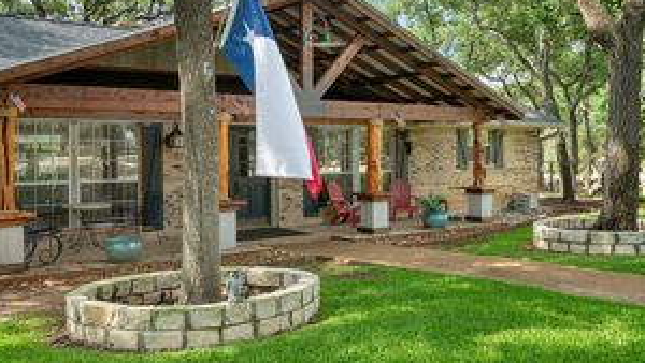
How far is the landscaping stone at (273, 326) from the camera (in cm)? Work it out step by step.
Edges: (257, 329), (290, 322)
Real span ≈ 29.2 cm
Span in the image = √((290 − 257)² + (329 − 322)²) = 34 px
Focal length ≈ 680 px
Depth = focal length × real span / span in the image = 680 × 29.2 / 34 = 584.0 cm
